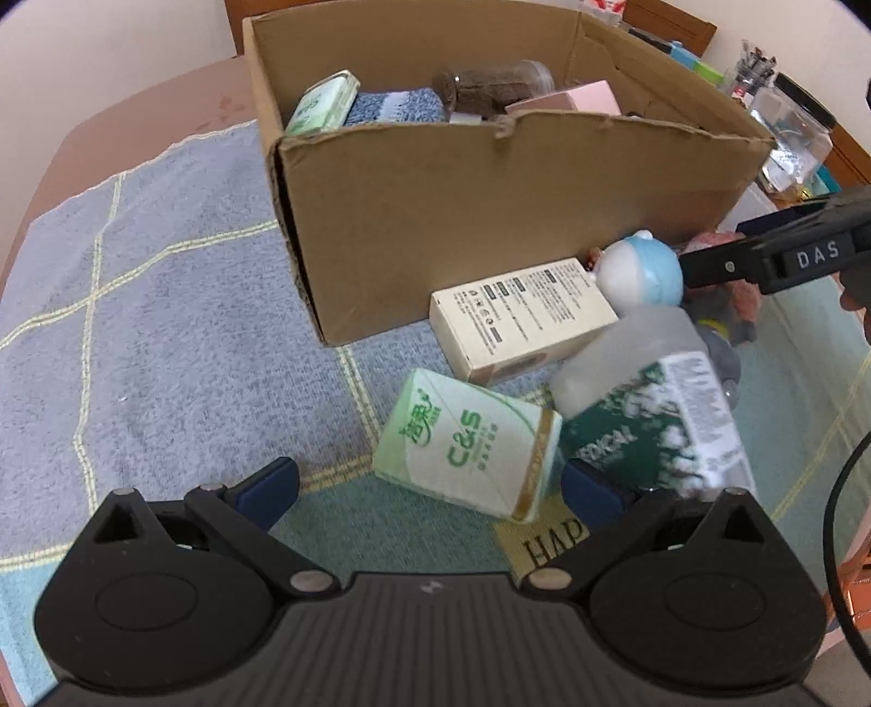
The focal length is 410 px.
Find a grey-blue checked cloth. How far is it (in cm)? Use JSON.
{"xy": [163, 304], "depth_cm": 17.9}
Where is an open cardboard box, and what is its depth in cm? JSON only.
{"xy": [490, 217], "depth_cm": 13.6}
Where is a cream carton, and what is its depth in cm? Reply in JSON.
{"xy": [522, 321], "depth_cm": 16.4}
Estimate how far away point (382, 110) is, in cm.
21.7
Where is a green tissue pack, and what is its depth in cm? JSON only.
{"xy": [467, 441], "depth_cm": 14.2}
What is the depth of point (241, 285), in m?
0.189
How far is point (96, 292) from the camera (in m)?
0.182
